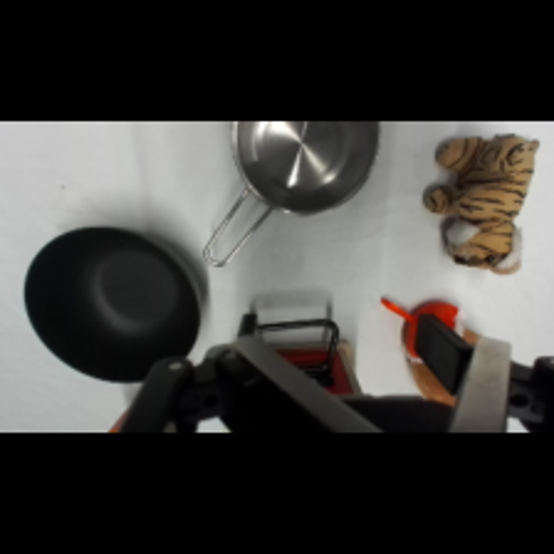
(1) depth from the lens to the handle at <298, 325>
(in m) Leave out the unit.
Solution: 0.336
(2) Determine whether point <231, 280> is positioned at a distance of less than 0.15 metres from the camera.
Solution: no
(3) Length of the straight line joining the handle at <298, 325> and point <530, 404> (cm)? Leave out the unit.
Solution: 24.4
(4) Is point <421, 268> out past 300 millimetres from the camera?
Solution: yes
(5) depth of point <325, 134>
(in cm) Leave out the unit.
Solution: 31.4
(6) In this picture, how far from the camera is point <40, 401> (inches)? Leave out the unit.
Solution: 16.7
